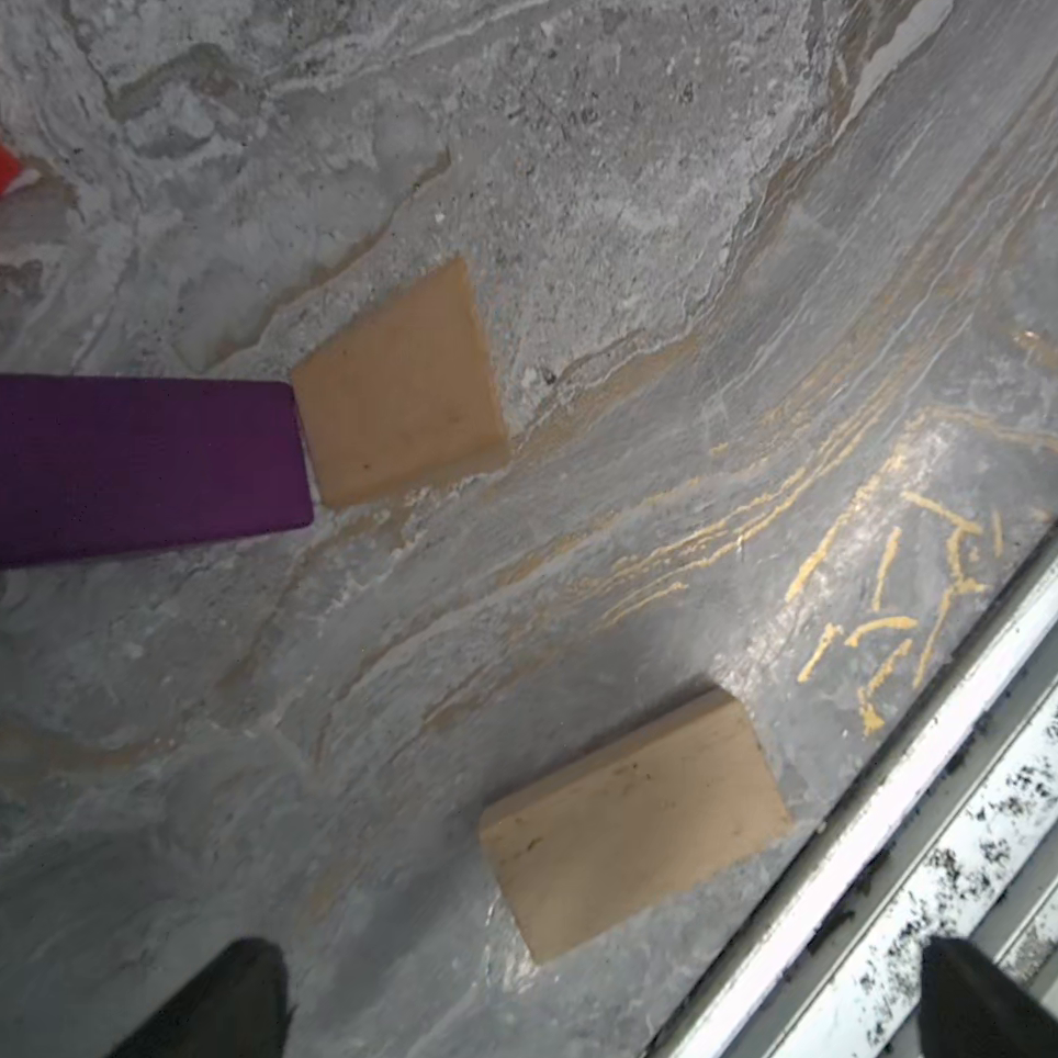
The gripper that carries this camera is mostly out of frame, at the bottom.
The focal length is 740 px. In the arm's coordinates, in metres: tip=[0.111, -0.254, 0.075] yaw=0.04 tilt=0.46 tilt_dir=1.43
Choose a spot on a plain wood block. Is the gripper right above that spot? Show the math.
Plain wood block: at (636, 820)
Going straight down, the gripper lands at: (581, 829)
Offset right in the picture ≈ 0.011 m
Offset up in the picture ≈ 0.002 m
Picture right, in the arm's axes = (cos(yaw), sin(yaw)) = (cos(0.04), sin(0.04)) = (0.999, 0.040)
Picture up, in the arm's axes = (-sin(yaw), cos(yaw)) = (-0.040, 0.999)
Move = offset right × picture right + offset up × picture up = 0.011 × (0.999, 0.040) + 0.002 × (-0.040, 0.999) = (0.011, 0.002) m
New position = tip + move = (0.111, -0.254) + (0.011, 0.002) = (0.122, -0.252) m
Length of the move = √(0.011² + 0.002²) = 0.011 m
Lined up (within 0.02 m)? 0.011 < 0.02, so yes
